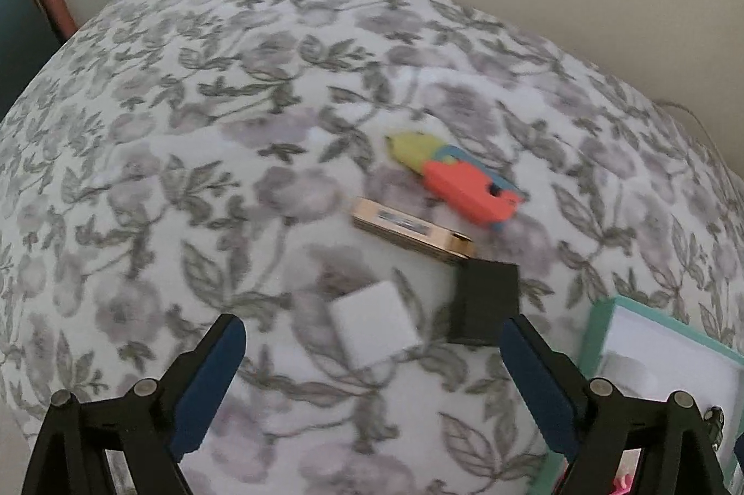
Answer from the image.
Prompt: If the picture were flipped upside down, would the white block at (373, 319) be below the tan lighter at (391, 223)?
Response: No

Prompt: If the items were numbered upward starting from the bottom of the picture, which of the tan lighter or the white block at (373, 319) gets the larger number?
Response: The tan lighter

